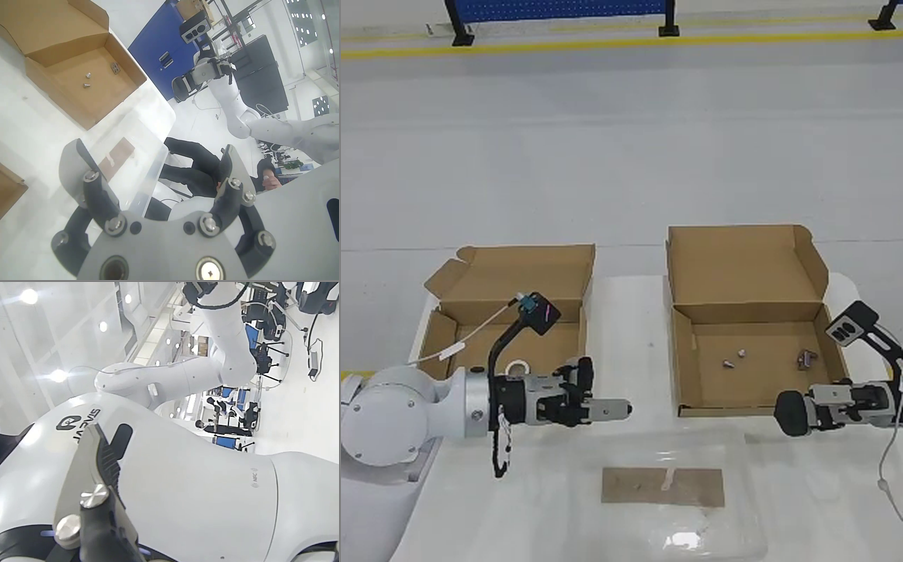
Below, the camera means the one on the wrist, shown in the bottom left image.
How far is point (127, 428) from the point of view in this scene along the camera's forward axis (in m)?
0.460

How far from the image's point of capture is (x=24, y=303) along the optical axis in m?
3.781

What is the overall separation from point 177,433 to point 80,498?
0.411 metres

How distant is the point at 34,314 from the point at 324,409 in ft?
12.767

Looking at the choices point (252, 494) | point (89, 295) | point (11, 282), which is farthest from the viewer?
point (89, 295)

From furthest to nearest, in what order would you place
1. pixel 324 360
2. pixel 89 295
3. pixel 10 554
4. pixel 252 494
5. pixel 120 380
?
1. pixel 89 295
2. pixel 324 360
3. pixel 120 380
4. pixel 252 494
5. pixel 10 554

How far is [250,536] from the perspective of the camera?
0.418m

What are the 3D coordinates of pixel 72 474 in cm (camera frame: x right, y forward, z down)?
(-3.2, 10.2, 1.8)

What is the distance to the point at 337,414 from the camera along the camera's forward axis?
182.8 cm

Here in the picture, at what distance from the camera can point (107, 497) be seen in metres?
0.088

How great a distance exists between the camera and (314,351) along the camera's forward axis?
2433 mm

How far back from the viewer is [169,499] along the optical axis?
16.70 inches

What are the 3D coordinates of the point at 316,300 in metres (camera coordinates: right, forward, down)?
(1.142, 1.834, -0.941)

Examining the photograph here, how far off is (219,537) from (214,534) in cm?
1.0

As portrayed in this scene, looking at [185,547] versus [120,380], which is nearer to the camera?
[185,547]

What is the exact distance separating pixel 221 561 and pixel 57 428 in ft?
1.086

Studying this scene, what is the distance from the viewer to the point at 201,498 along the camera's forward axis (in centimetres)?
43.2

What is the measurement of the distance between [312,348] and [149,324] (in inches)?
168.23

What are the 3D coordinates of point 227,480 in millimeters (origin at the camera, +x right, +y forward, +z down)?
(104, 451, 99)

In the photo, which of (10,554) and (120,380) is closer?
(10,554)

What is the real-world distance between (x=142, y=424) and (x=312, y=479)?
31.6 cm

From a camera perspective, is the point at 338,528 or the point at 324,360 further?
the point at 324,360

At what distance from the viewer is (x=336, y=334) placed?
1.973 meters
